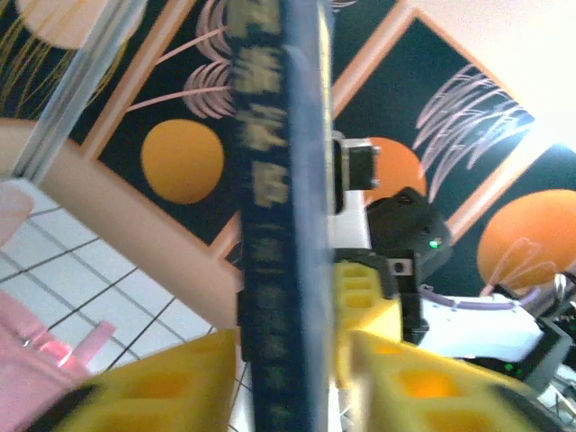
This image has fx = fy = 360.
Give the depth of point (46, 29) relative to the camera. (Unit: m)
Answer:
0.592 meters
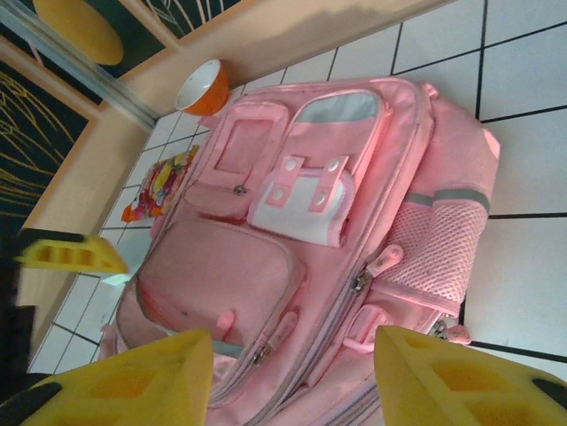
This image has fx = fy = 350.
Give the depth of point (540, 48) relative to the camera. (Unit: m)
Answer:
0.322 meters
